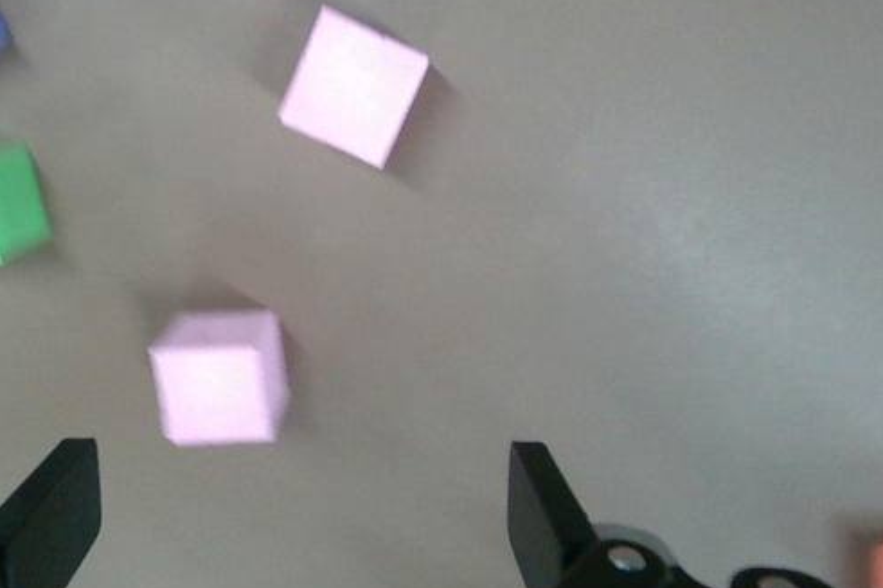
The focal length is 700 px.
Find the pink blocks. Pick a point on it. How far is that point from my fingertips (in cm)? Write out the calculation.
Where the fingertips would meet: pixel (303, 481), depth ~ 16.4 cm
Pink blocks: pixel (220, 374), depth ~ 41.0 cm
Ahead = object depth - fingertip depth = 41.0 - 16.4 = 24.6 cm
Right of the fingertips ~ -6.4 cm
Down from the fingertips ~ 3.0 cm
Distance = sqrt(ahead**2 + right**2 + down**2) = sqrt(24.6**2 + (-6.4)**2 + 3.0**2) = 25.6 cm
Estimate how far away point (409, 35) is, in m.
0.413
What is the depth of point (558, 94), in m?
0.412
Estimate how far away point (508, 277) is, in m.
0.440
